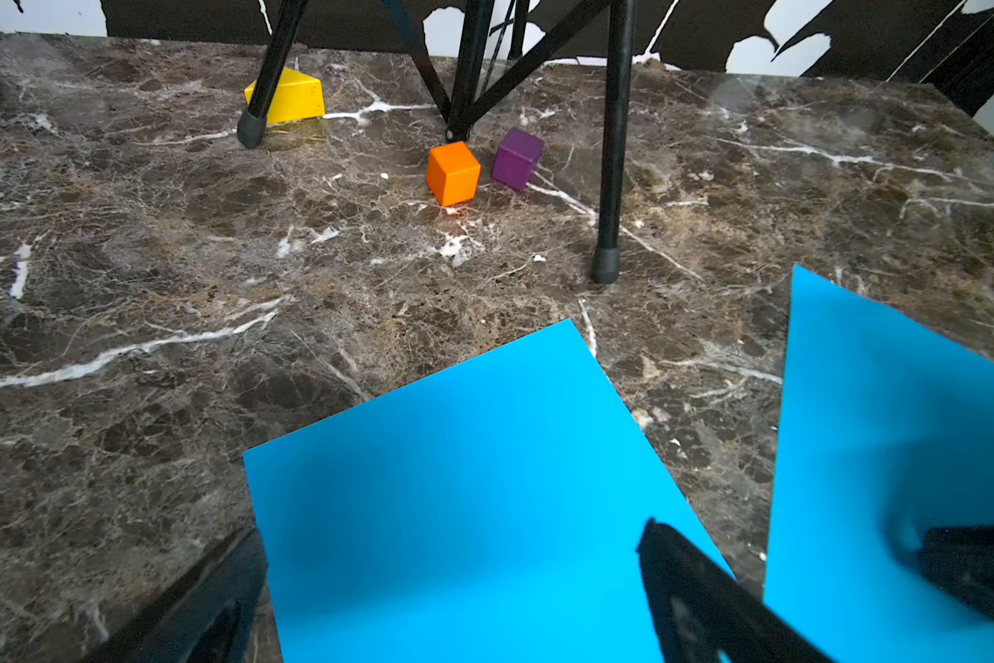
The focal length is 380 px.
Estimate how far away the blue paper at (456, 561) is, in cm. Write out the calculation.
Actual size ≈ 20.9 cm
Edge pixels: (279, 634), (669, 474)
Size in pixels = √((669 - 279)² + (634 - 474)²) = 422 px
Distance from the camera = focal length × actual size / size in pixels = 380 × 20.9 / 422 = 18.8 cm
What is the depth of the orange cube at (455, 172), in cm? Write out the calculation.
Actual size ≈ 4.3 cm
Edge pixels: (427, 181), (480, 165)
Size in pixels = √((480 - 427)² + (181 - 165)²) = 55 px
Distance from the camera = focal length × actual size / size in pixels = 380 × 4.3 / 55 = 29.7 cm
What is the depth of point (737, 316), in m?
0.283
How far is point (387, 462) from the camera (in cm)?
20.3
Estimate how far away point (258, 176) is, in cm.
29.0
